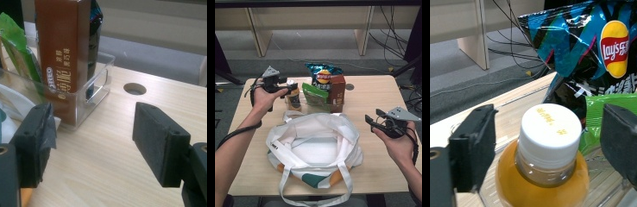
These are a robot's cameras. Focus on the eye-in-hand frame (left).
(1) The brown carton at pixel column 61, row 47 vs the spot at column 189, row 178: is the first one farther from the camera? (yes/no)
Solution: Yes.
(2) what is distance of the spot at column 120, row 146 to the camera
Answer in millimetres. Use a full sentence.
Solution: Seen from the camera, the spot at column 120, row 146 lies at a depth of 293 millimetres.
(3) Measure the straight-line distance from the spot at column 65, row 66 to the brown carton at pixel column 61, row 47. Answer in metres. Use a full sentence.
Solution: The actual distance between the spot at column 65, row 66 and the brown carton at pixel column 61, row 47 is close to 0.025 metres.
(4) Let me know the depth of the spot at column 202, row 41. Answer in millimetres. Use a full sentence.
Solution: Looking through the camera, the spot at column 202, row 41 is about 1406 millimetres away.
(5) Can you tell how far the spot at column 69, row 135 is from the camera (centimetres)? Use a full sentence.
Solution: The estimated depth of the spot at column 69, row 135 from the camera is 29.7 centimetres.
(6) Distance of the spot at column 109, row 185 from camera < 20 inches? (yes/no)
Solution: Yes.
